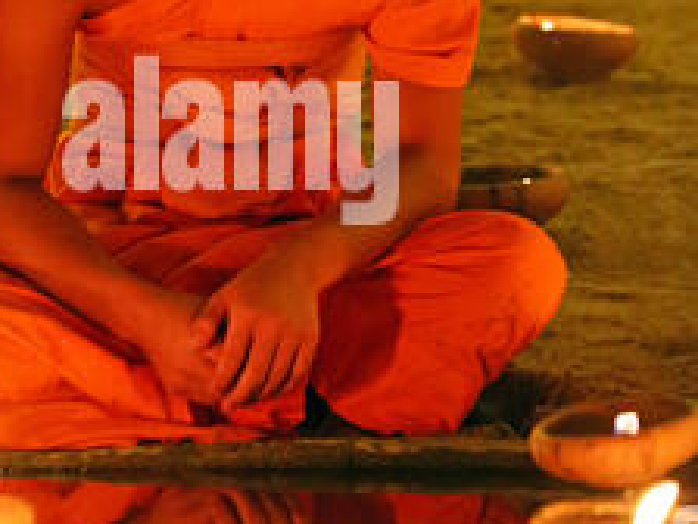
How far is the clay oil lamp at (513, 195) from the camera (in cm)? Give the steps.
Edges: (461, 182), (566, 199)
Real span ~ 17.5 cm
Span in the image = sqrt((566 - 461)**2 + (199 - 182)**2) = 106 px
Focal length ~ 4430 px
Depth = focal length * real span / span in the image = 4430 * 17.5 / 106 = 731.4 cm
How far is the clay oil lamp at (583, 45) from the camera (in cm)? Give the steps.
Edges: (514, 43), (637, 43)
Real span ~ 26.2 cm
Span in the image = 637 - 514 = 123 px
Depth = focal length * real span / span in the image = 4430 * 26.2 / 123 = 943.6 cm
